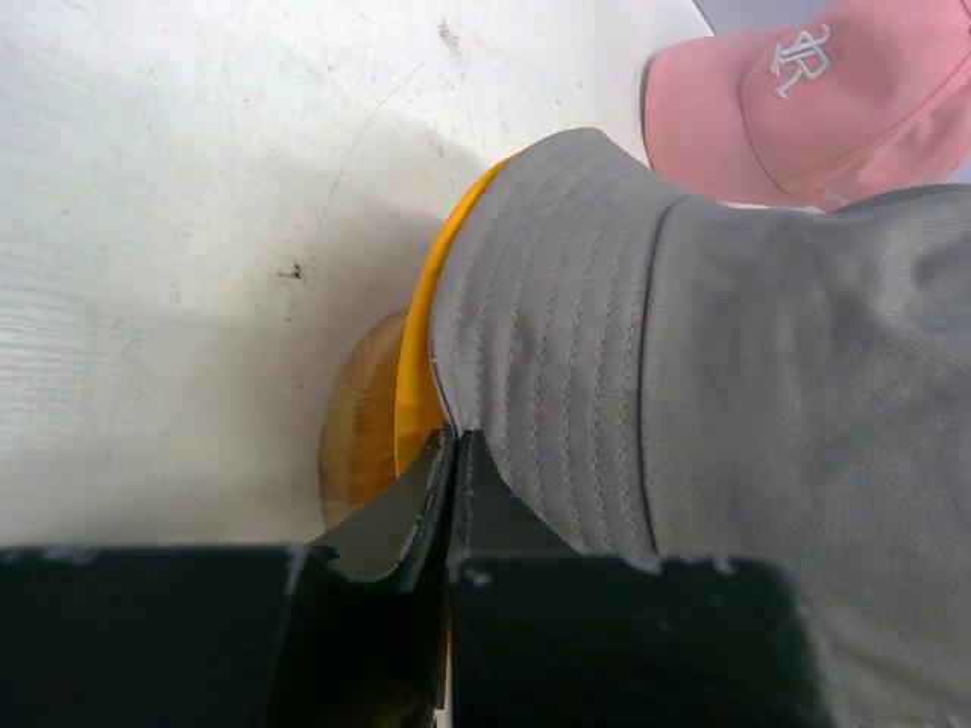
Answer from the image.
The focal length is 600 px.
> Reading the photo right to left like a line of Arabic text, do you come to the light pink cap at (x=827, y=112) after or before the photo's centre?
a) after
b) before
b) before
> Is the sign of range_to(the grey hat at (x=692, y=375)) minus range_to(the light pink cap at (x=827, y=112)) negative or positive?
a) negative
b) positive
a) negative
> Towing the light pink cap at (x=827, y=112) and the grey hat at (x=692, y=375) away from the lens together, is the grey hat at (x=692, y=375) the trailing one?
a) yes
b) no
a) yes
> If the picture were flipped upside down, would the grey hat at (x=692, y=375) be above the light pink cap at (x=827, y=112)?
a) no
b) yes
b) yes
